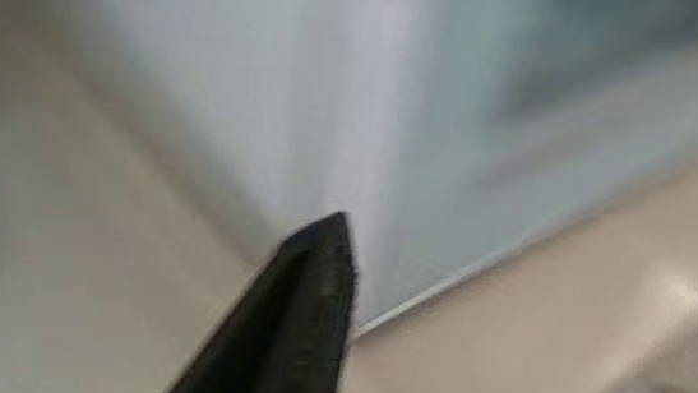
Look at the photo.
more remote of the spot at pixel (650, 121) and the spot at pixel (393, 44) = the spot at pixel (650, 121)
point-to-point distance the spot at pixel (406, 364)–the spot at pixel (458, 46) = 17.7 centimeters
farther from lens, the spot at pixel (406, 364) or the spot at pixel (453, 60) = the spot at pixel (406, 364)
